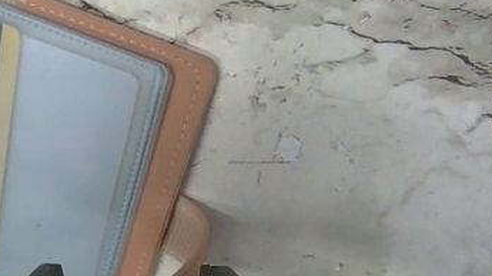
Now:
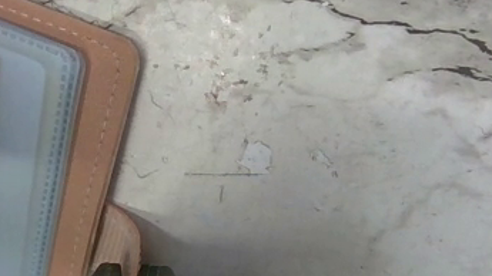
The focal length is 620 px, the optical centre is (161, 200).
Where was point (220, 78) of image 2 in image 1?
[261, 84]
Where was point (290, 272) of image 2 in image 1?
[313, 244]
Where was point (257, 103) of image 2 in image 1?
[290, 104]
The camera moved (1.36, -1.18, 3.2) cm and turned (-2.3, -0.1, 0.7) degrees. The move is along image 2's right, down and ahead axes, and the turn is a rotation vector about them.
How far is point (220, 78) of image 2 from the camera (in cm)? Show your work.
In image 1: (261, 84)
Lens distortion: small
Corrected for the turn = (261, 84) rotated by (2.3, 0.1, -0.7) degrees = (261, 57)
Parallax in x = 261 - 220 = 41 px
Pixels from centre = 261 - 161 = 100 px
Depth = (focal length * move right - pixels from centre * move ahead) / parallax = (620 * 1.36 - 100 * 3.2) / 41 = (843.2 - 320) / 41 = 523.2 / 41 = 12.8 cm
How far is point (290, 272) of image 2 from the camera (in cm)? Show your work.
In image 1: (313, 244)
Lens distortion: small
Corrected for the turn = (313, 244) rotated by (2.3, 0.1, -0.7) degrees = (314, 217)
Parallax in y = 217 - 272 = -55 px
Pixels from centre = 217 - 200 = 17 px
Depth = (focal length * move down - pixels from centre * move ahead) / parallax = (620 * (-1.18) - 17 * 3.2) / (-55) = (-731.6 - 54.4) / (-55) = -786 / (-55) = 14.3 cm
